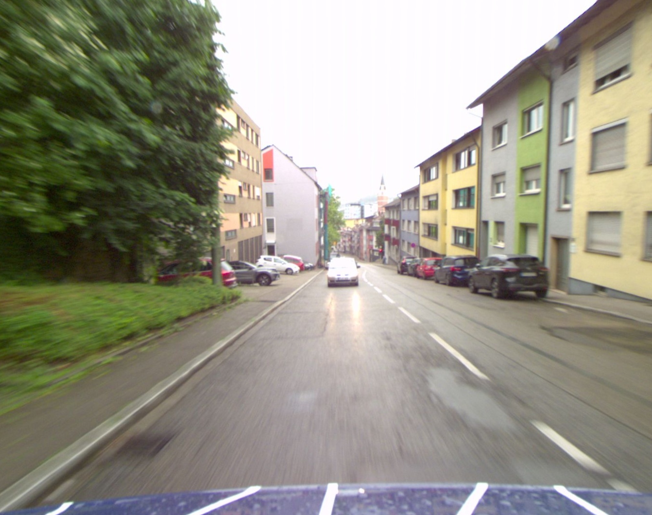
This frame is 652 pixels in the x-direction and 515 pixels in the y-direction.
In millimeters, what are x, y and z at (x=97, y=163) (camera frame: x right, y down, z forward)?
(-4203, -1724, 8265)

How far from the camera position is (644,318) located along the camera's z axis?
11106mm

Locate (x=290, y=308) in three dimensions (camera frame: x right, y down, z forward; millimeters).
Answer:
(-1151, 1714, 14685)

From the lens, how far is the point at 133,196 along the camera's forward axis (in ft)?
31.6

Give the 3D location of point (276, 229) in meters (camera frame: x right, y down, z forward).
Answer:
(-6.15, -3.44, 55.52)

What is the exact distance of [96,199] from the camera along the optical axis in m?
9.46

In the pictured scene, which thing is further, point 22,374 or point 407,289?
point 407,289

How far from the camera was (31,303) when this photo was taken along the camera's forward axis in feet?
22.0

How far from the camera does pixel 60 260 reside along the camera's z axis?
8.90m

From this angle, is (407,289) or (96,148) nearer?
(96,148)

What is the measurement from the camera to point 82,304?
7.25 metres

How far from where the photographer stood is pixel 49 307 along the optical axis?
256 inches

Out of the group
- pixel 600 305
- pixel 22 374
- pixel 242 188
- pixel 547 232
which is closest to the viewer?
pixel 22 374

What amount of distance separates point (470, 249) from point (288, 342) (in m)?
23.4

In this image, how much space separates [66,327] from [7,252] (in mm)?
3562

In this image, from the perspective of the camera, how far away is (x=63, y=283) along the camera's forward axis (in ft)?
33.9

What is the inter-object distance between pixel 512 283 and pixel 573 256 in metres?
3.42

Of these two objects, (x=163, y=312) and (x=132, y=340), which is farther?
(x=163, y=312)

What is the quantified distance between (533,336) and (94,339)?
8.02 m

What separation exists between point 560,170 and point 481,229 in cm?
983

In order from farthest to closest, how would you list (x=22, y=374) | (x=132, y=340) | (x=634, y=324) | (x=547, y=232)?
1. (x=547, y=232)
2. (x=634, y=324)
3. (x=132, y=340)
4. (x=22, y=374)

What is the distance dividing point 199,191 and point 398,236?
57335mm

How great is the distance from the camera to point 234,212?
34473 mm
